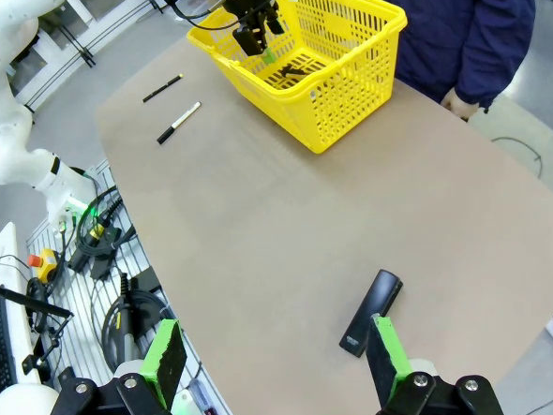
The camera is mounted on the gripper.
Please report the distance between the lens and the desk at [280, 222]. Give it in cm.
Close to 55.4 centimeters.
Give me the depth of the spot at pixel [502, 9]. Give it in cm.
That's 43.9 centimeters.
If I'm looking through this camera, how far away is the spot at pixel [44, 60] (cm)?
Approximately 329.1 centimeters.
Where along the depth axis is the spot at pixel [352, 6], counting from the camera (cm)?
It's roughly 50.8 centimeters from the lens.
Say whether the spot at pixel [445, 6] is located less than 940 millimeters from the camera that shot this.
yes
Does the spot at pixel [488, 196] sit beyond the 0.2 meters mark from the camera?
yes
